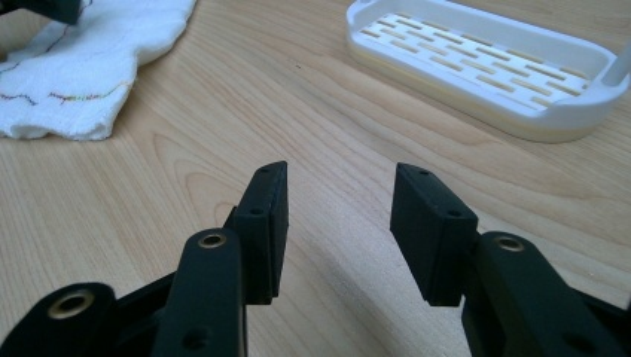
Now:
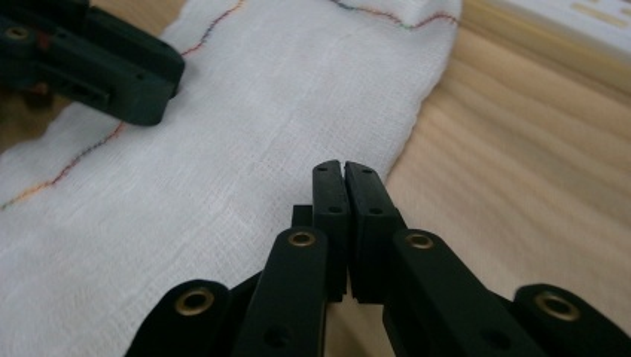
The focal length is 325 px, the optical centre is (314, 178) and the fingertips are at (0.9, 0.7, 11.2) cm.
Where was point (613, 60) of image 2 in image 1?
[452, 91]
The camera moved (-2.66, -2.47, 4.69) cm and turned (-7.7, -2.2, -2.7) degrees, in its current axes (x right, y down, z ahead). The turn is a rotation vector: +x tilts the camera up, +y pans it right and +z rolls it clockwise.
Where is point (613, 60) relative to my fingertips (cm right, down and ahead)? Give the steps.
In image 1: (452, 91)
Lens distortion: small
Corrected for the turn = (452, 91) rotated by (7.7, 2.2, 2.7) degrees = (479, 48)
Disparity in x = 479 − 613 = -134 px
Pixels from centre = 479 − 314 = 165 px
Depth = (focal length × move right − pixels from centre × move ahead) / disparity = (325 × (-2.66) − 165 × 4.69) / (-134) = (-864.5 − 773.85) / (-134) = -1638.35 / (-134) = 12.2 cm
Right of the camera = (x − centre x) × depth / focal length = (613 − 314) × 12.2 / 325 = 11.2 cm
Down from the camera = (y − centre y) × depth / focal length = (60 − 178) × 12.2 / 325 = -4.4 cm
From the fingertips = (right, down, depth) − fingertips = (11.2, -4.4, 12.2) − (0.9, 0.7, 11.2) = (10.3, -5.1, 1.0) cm
Between the fingers? no
